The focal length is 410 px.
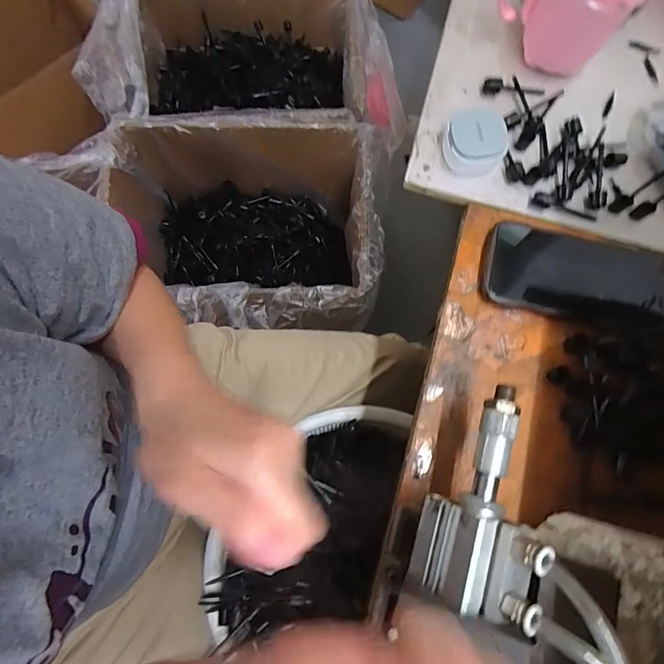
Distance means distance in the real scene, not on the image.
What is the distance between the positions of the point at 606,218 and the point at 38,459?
1.610 ft

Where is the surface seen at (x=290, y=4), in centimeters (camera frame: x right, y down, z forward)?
(-8.2, -64.9, 81.6)

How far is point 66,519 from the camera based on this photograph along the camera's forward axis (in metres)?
0.257

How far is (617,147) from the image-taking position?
0.390 m

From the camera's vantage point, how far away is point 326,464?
50.1 centimetres

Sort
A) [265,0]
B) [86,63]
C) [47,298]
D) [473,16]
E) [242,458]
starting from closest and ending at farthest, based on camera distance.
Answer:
[242,458], [47,298], [473,16], [86,63], [265,0]

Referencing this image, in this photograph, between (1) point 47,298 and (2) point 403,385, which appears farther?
(2) point 403,385

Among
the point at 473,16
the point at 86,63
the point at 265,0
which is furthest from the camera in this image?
the point at 265,0

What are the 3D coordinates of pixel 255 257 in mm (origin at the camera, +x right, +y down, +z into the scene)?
(-164, -161, 882)

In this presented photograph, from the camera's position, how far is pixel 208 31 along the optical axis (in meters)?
0.898

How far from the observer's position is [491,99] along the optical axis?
16.10 inches

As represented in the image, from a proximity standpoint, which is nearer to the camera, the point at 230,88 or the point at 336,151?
the point at 336,151

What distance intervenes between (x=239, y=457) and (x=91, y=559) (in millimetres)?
172

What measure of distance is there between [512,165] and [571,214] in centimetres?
7.3

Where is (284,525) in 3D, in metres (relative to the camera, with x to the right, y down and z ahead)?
(-0.021, 0.083, 0.177)

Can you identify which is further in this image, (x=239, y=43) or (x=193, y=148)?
(x=239, y=43)

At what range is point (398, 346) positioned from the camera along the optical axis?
0.568 meters

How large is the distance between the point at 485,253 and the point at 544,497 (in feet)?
0.692

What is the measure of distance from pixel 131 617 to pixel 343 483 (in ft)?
0.837

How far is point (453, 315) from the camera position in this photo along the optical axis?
0.364 meters

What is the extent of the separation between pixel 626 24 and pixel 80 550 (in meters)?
0.675

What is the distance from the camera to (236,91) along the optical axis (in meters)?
0.852

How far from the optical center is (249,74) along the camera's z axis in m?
0.880
